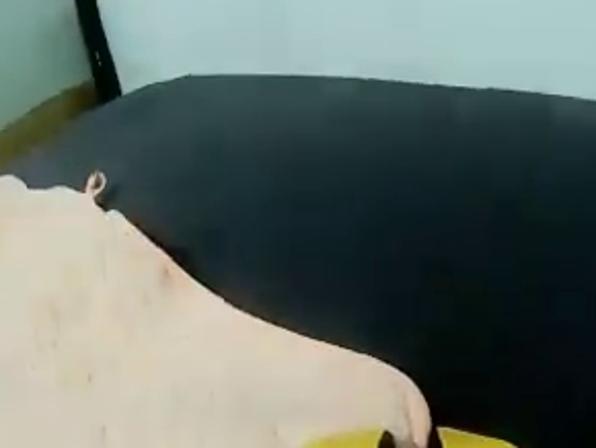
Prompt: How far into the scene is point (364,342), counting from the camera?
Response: 15.8 centimetres

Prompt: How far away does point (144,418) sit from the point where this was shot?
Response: 13.8 centimetres

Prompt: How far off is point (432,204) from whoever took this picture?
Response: 22.4 centimetres

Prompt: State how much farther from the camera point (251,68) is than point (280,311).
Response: 44.2 centimetres

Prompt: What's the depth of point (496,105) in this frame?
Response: 32.8 centimetres

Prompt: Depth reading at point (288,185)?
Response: 28.2 centimetres

